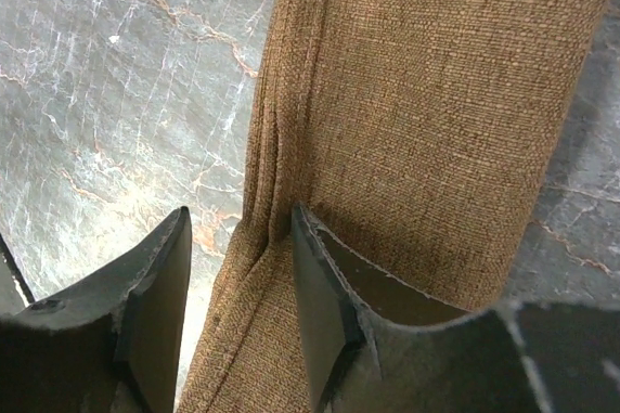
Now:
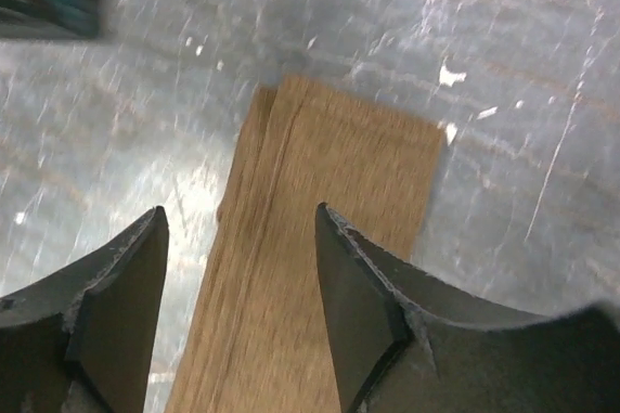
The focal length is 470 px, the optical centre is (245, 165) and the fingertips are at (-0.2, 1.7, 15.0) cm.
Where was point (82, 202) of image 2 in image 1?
[170, 15]
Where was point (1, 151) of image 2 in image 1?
out of view
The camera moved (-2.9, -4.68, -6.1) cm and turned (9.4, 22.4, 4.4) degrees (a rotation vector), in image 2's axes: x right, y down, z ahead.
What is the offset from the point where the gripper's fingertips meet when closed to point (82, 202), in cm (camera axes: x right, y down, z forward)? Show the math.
In image 1: (170, 15)
Lens distortion: small
Corrected for the turn = (170, 15) rotated by (-9.4, -22.4, -4.4) degrees = (-45, 95)
Shift in x = -45 - 82 = -127 px
Pixels from centre = -45 - 245 = -290 px
Depth = (focal length * move right - pixels from centre * move ahead) / shift = (470 * (-2.9) - (-290) * (-6.1)) / (-127) = (-1363 - 1769) / (-127) = -3132 / (-127) = 24.7 cm
Right of the camera = (x - centre x) * depth / focal length = (82 - 245) * 24.7 / 470 = -8.6 cm
Down from the camera = (y - centre y) * depth / focal length = (202 - 165) * 24.7 / 470 = 1.9 cm
Offset = (right, down, depth) - fingertips = (-8.6, 1.9, 24.7) - (-0.2, 1.7, 15.0) = (-8.4, 0.2, 9.7) cm
Between the fingers? no
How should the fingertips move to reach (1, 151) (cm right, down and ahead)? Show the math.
In image 1: out of view, so can't triangulate
Depth ≈ 25.8 cm
Right of the camera = (x - centre x) * depth / focal length = (1 - 245) * 25.8 / 470 = -13.4 cm
Down from the camera = (y - centre y) * depth / focal length = (151 - 165) * 25.8 / 470 = -0.8 cm
Offset = (right, down, depth) - fingertips = (-13.4, -0.8, 25.8) - (-0.2, 1.7, 15.0) = (-13.2, -2.5, 10.8) cm
Between the fingers? no
